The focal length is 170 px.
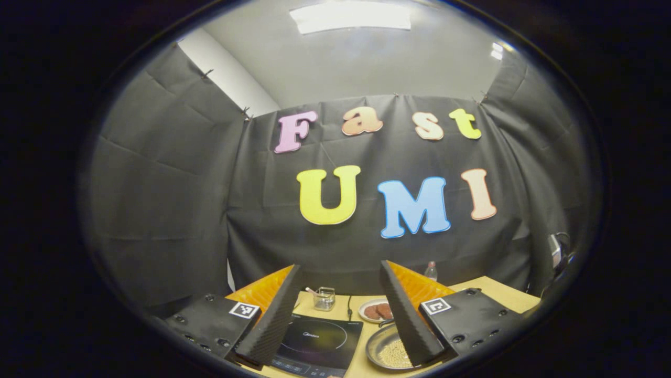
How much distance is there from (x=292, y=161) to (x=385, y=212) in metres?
0.636

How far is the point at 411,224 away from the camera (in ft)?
2.458

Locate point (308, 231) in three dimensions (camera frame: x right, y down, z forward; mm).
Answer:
(-140, 234, 830)

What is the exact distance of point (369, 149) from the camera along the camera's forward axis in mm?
913

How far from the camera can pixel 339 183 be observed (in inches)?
34.62

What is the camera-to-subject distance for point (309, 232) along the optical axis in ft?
2.719

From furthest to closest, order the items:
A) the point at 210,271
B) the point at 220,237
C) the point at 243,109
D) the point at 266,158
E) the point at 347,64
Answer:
the point at 347,64, the point at 243,109, the point at 266,158, the point at 220,237, the point at 210,271

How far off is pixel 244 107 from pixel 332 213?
1542mm

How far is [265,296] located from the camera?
0.267ft

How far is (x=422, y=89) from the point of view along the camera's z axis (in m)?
1.882

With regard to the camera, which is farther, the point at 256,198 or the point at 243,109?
the point at 243,109

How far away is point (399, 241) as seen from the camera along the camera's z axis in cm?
74.2

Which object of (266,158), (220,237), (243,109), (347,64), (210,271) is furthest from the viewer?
(347,64)

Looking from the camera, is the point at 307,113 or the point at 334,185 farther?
the point at 307,113

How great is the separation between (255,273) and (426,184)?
3.728ft

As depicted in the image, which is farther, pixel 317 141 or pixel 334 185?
pixel 317 141

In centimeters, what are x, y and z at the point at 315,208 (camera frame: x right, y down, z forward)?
(-10.6, 9.7, 85.7)

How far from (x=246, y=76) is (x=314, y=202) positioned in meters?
2.461

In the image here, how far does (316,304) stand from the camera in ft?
1.937

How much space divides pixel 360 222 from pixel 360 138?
553mm

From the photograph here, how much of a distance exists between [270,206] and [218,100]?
3.617 feet

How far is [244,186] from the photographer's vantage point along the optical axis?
3.243ft

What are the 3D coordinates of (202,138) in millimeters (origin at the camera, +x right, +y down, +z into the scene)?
(-890, -400, 802)
